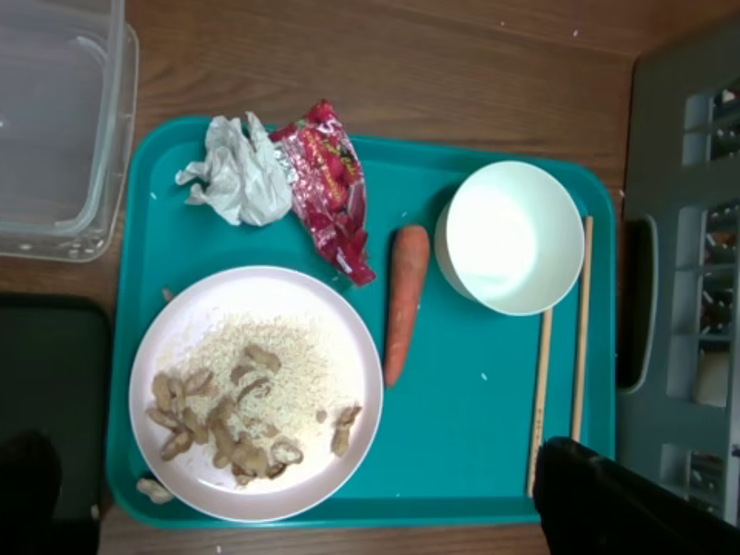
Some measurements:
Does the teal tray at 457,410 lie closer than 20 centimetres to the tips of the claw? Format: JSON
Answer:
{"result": false}
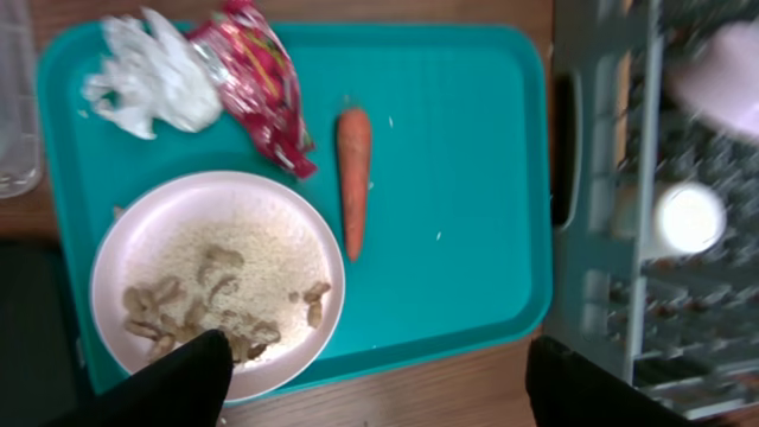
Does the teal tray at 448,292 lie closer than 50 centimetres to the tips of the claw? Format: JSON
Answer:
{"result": true}
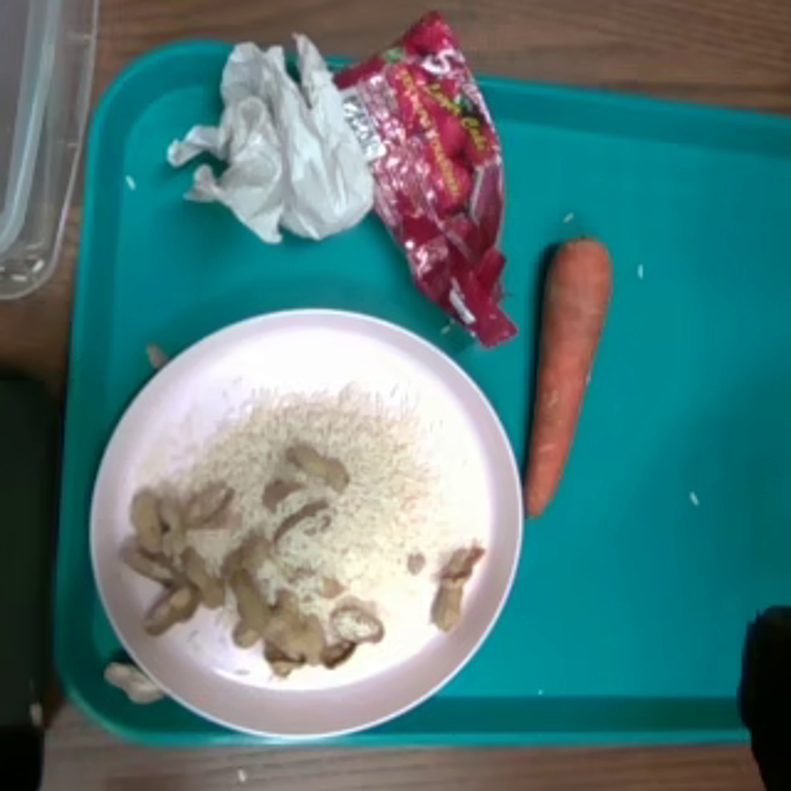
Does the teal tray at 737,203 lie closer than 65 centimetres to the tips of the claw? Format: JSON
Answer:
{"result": true}
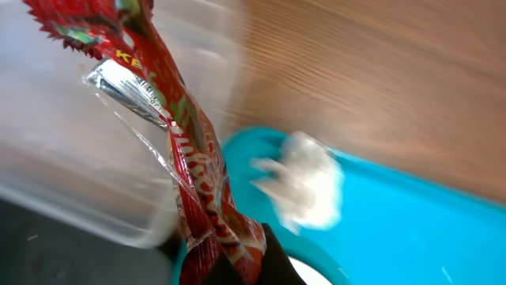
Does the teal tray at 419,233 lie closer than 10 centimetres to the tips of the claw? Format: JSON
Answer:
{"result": false}
